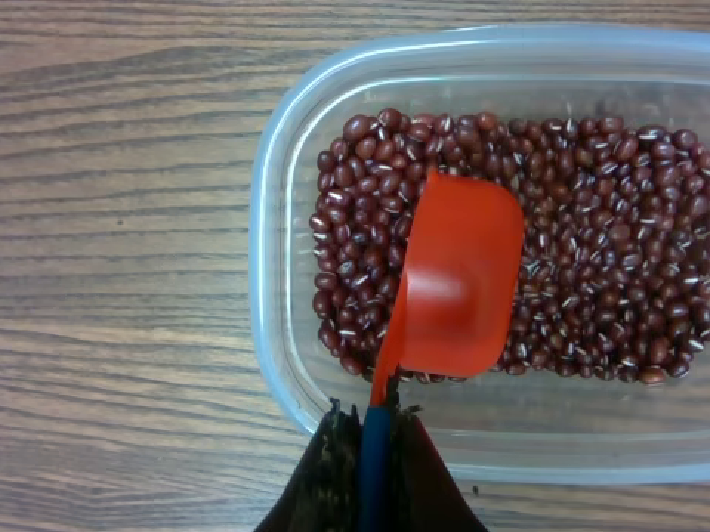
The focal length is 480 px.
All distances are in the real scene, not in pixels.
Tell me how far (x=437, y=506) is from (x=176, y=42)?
206 mm

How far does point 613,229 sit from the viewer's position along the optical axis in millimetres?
162

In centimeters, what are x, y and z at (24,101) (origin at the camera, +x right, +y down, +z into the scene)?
(-13.9, -7.0, 21.1)

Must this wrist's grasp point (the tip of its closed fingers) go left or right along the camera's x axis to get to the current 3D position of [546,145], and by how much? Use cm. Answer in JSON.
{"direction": "right", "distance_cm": 5.9}

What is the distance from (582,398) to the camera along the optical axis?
0.632ft

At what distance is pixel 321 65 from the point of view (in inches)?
4.79

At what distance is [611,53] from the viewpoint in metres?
0.116

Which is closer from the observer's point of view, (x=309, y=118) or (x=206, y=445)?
(x=309, y=118)

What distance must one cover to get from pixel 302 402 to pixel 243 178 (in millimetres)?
108

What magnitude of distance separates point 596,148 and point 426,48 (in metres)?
0.073

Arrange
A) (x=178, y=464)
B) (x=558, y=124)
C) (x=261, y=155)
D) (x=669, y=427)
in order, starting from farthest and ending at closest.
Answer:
(x=178, y=464) → (x=669, y=427) → (x=558, y=124) → (x=261, y=155)

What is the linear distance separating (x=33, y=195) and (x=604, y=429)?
261mm

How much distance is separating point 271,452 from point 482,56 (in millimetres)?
175

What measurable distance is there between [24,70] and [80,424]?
0.154m

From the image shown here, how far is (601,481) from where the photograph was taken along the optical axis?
0.415ft

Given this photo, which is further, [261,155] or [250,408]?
[250,408]

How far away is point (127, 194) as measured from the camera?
0.208 metres

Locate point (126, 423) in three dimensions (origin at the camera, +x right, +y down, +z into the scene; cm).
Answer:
(-9.9, 6.9, 21.5)

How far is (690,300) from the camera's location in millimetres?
157

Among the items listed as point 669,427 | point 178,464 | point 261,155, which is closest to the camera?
point 261,155

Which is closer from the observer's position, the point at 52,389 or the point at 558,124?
the point at 558,124

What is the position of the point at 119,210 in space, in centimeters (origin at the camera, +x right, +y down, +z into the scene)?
(-9.9, -2.4, 20.9)

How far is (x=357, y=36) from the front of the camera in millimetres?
193

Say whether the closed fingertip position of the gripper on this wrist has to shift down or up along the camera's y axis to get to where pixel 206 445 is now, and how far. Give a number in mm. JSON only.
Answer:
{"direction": "down", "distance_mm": 43}

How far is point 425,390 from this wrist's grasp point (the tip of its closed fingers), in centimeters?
10.9

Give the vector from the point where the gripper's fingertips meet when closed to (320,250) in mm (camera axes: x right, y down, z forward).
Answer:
(-17, -40, 67)

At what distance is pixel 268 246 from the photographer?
0.421 feet
